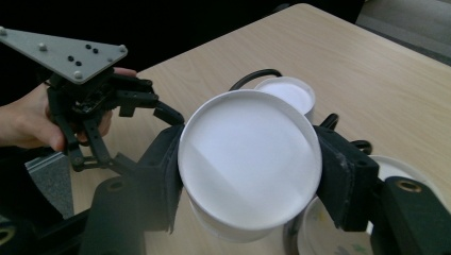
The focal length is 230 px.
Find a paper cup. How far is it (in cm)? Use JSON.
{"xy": [249, 151], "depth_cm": 8.3}
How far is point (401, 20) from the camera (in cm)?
150.3
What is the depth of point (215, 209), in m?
0.076
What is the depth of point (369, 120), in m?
0.331
